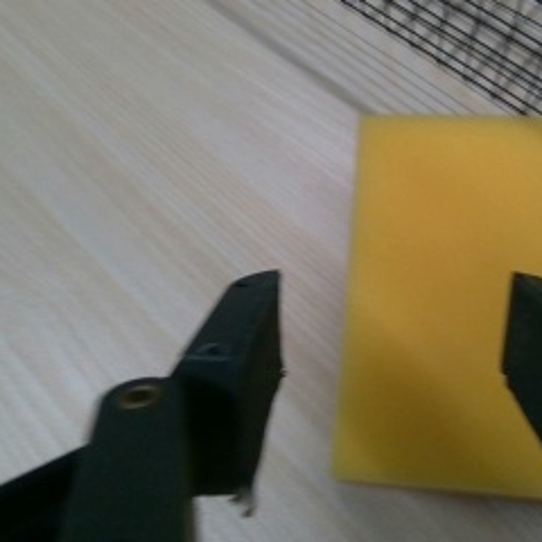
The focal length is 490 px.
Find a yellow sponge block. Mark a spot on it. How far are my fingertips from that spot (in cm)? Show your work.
Where the fingertips would meet: pixel (383, 299), depth: about 11.2 cm
Yellow sponge block: pixel (473, 190), depth: about 15.0 cm
Ahead = object depth - fingertip depth = 15.0 - 11.2 = 3.8 cm
Right of the fingertips: about 3.0 cm
Down from the fingertips: about -3.1 cm
Straight-line distance = sqrt(ahead^2 + right^2 + down^2) = sqrt(3.8^2 + 3.0^2 + (-3.1)^2) = 5.7 cm
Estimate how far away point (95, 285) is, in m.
0.173
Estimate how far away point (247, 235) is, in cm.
17.6
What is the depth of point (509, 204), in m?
0.148
